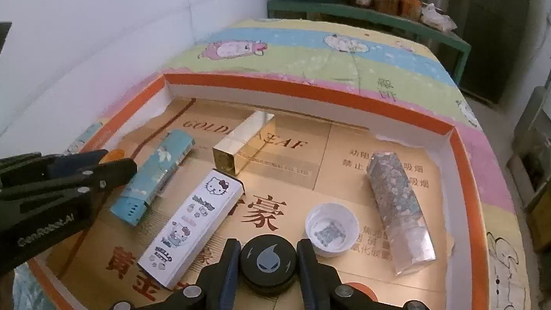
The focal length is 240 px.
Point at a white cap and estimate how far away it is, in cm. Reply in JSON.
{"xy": [332, 227], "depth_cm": 12.8}
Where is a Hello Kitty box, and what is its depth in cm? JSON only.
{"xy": [194, 225], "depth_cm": 12.7}
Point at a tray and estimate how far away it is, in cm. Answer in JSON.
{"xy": [313, 92], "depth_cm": 19.2}
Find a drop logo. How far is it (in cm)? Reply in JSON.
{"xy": [268, 261], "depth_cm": 11.0}
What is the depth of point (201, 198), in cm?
13.8
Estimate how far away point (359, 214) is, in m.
0.143
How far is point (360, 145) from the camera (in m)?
0.184
